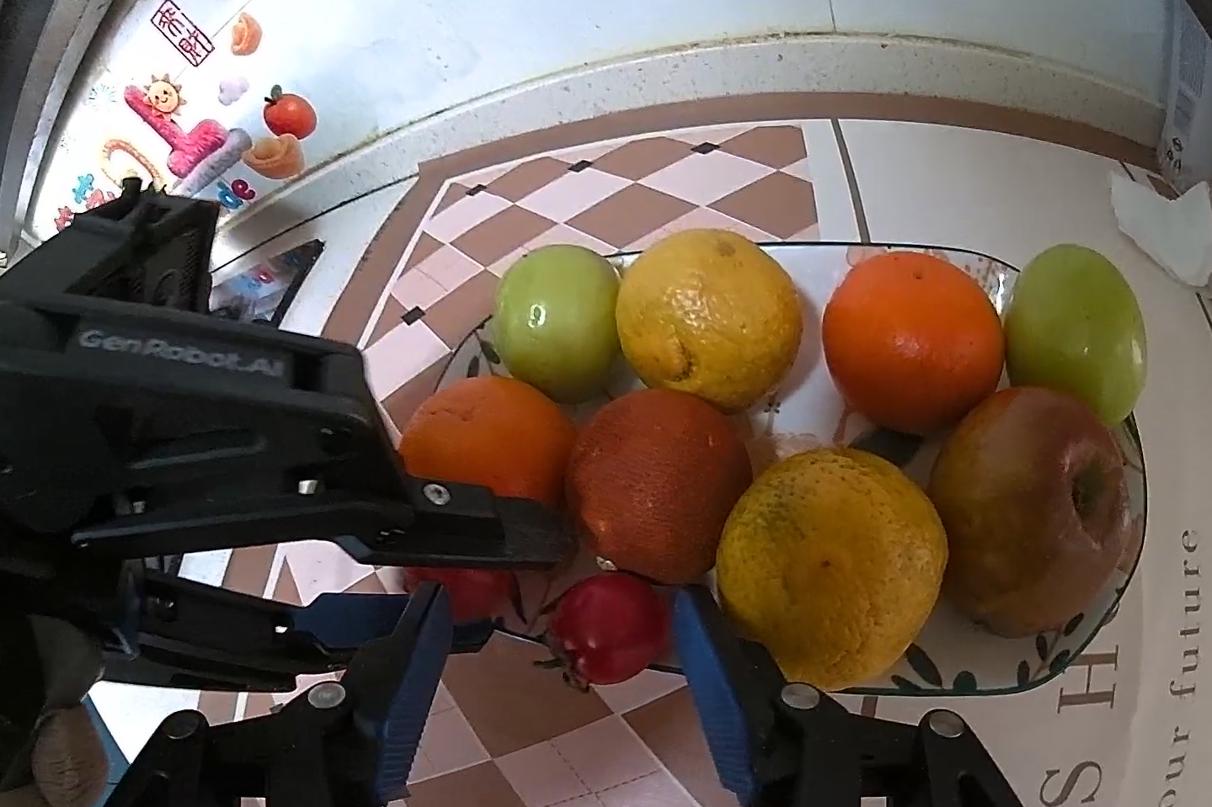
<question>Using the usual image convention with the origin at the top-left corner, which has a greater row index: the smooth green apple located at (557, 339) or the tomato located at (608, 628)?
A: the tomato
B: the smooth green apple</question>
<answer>A</answer>
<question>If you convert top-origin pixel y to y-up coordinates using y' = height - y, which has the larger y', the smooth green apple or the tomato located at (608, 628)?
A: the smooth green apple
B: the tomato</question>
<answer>A</answer>
